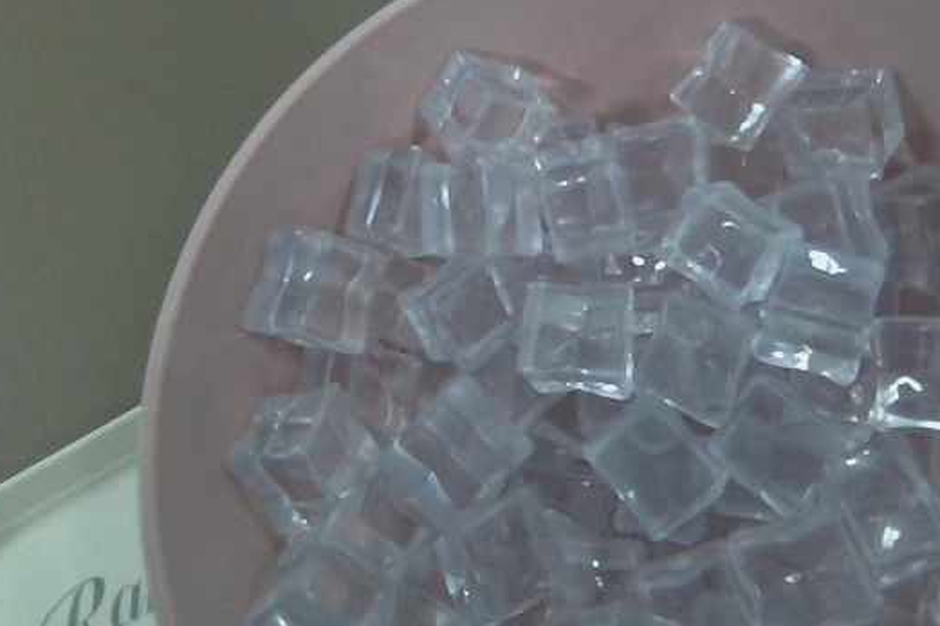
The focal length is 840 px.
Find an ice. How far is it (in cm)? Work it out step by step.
Pixel: (742, 78)
Endpoints: (709, 125), (766, 43)
Size in pixels = √((766 − 709)² + (125 − 43)²) = 100 px
Real size ≈ 2.3 cm
Distance = focal length × real size / size in pixels = 840 × 2.3 / 100 = 19.3 cm
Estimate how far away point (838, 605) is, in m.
0.17
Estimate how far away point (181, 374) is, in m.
0.17
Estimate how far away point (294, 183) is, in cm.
18.9
